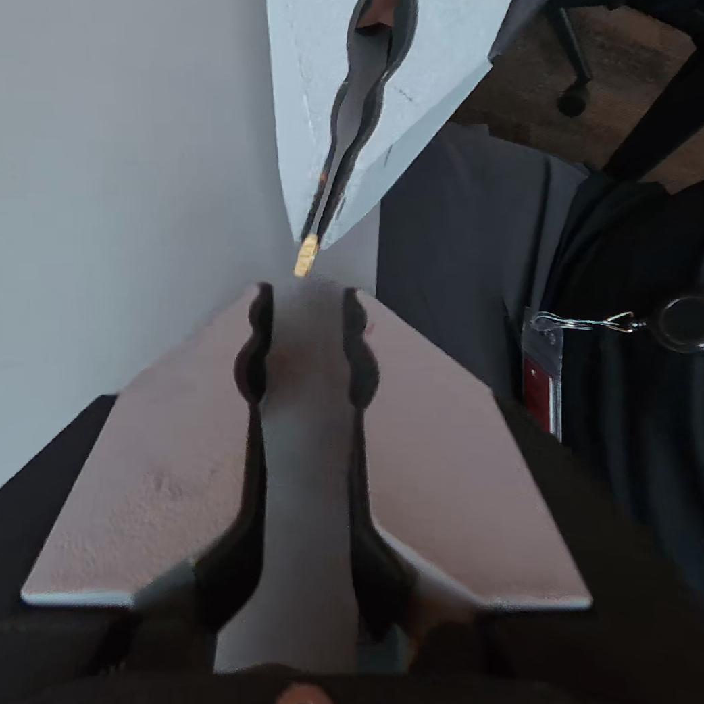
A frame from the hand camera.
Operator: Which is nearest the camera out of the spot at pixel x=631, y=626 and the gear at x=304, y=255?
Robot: The spot at pixel x=631, y=626.
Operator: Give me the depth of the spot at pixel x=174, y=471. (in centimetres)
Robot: ~7.9 centimetres.
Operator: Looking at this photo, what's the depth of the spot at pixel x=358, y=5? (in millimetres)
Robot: ~134 millimetres.
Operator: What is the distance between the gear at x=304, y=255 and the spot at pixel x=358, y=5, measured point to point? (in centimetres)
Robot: ~6.3 centimetres.
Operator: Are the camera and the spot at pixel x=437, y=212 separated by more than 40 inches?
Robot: No.
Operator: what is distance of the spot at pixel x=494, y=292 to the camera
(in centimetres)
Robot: ~36.5 centimetres.
